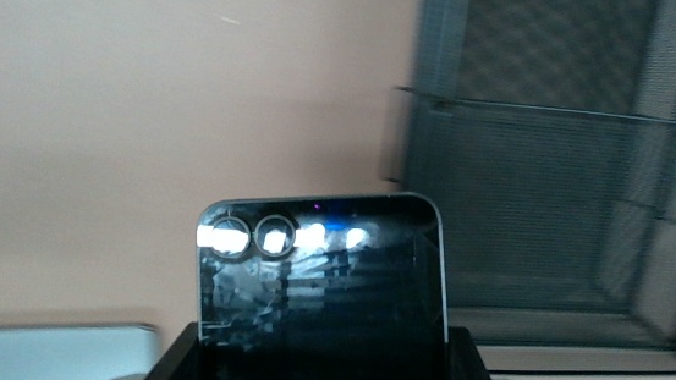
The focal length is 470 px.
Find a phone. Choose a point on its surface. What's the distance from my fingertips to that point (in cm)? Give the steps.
Where the fingertips would meet: pixel (332, 343), depth ≈ 16.4 cm
Phone: pixel (324, 328), depth ≈ 14.6 cm
Ahead = object depth - fingertip depth = 14.6 - 16.4 = -1.8 cm
Right of the fingertips ≈ -0.1 cm
Down from the fingertips ≈ -1.1 cm
Distance = √(ahead² + right² + down²) = √((-1.8)² + (-0.1)² + (-1.1)²) = 2.1 cm
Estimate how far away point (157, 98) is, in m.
0.420
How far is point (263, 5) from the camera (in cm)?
41.5
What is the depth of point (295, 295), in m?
0.146
